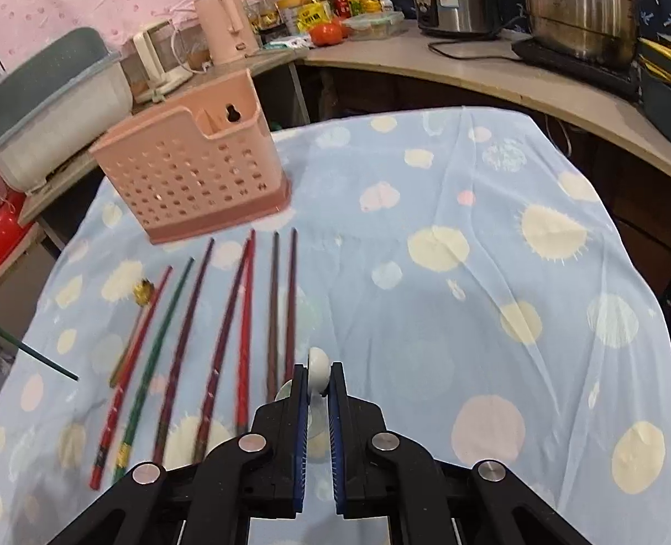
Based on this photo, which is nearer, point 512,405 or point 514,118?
point 512,405

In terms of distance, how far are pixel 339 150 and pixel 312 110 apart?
67.8cm

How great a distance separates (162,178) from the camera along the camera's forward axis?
1.020ft

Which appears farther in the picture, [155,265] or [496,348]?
[155,265]

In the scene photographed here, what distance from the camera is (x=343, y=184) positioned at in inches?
14.26

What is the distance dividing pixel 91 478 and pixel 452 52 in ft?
2.985

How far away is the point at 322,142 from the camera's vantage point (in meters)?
0.423

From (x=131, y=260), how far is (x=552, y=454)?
0.447 metres

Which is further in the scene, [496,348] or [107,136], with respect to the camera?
[107,136]

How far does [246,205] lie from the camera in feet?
1.146

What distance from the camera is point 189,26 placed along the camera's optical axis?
80.7cm

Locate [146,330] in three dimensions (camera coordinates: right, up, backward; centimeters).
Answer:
(-17.8, -5.3, -28.5)

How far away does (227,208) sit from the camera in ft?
1.144

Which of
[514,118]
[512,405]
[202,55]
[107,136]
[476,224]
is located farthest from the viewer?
[202,55]

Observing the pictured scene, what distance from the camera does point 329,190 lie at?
14.23 inches

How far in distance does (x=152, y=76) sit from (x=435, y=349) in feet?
3.070

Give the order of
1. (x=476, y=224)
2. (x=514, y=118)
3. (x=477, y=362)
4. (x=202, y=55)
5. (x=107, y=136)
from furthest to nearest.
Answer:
(x=202, y=55) > (x=514, y=118) > (x=107, y=136) > (x=476, y=224) > (x=477, y=362)

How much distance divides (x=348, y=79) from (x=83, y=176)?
2.387ft

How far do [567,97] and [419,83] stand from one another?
12.19 inches

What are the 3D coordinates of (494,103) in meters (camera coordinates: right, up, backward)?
(0.273, 0.291, -0.491)

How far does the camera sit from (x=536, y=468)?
0.488 feet

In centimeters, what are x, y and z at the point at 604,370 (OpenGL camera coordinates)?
(18.2, -6.1, -17.0)

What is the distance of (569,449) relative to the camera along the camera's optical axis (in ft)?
0.487
